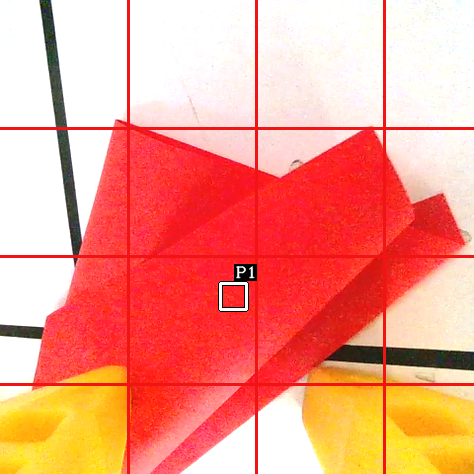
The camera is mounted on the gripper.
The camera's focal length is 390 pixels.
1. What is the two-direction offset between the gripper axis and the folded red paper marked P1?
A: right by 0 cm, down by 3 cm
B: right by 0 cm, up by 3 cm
B: right by 0 cm, up by 3 cm
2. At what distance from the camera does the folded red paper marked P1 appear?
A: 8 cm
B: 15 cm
A: 8 cm
